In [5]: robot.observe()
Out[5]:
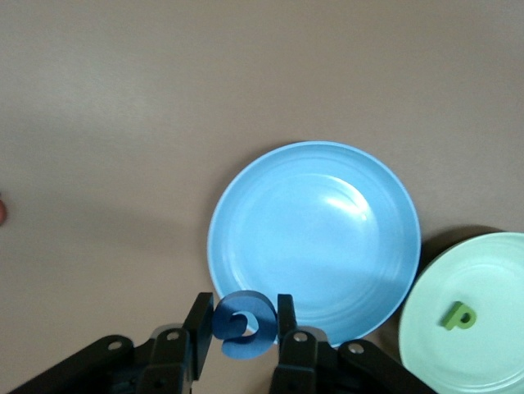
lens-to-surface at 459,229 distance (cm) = 32.1
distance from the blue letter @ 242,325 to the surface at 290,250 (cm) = 16.6
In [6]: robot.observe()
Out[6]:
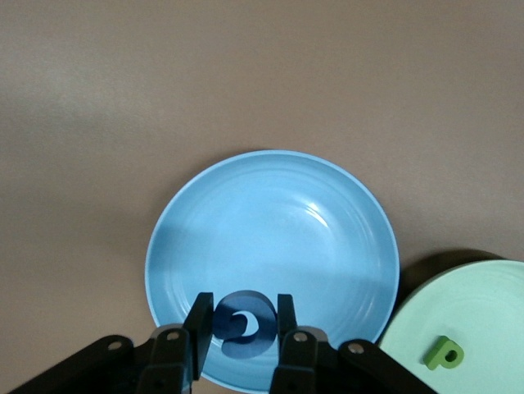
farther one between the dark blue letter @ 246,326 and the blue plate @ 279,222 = blue plate
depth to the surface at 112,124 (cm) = 24.9
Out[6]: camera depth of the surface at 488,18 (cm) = 25.2
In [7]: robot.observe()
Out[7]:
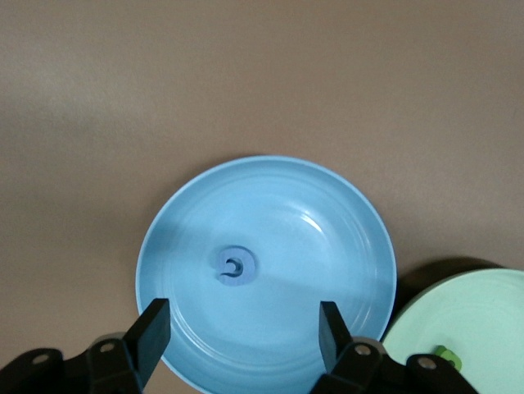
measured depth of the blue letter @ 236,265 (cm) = 25.2
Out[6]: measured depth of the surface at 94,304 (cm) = 26.7
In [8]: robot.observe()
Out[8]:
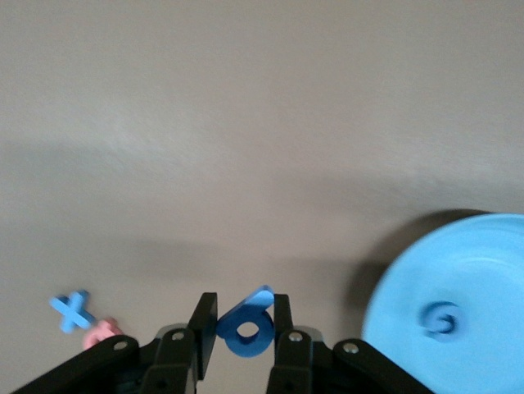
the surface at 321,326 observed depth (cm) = 27.0
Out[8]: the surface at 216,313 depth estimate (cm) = 15.5
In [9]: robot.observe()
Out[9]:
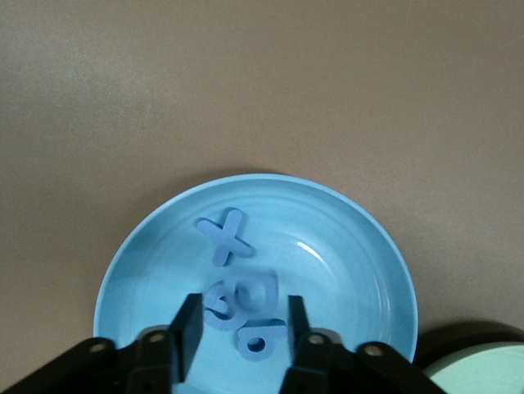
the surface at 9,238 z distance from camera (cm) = 20.1
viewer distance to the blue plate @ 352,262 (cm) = 20.8
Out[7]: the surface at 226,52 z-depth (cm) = 24.1
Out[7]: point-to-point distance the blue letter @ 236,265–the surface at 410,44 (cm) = 22.1
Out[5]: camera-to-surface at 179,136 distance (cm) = 30.1
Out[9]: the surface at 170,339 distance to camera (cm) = 11.4
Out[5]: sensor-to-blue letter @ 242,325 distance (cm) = 15.1
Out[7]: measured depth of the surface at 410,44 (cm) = 24.8
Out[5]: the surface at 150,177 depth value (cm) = 30.5
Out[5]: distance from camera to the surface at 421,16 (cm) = 29.5
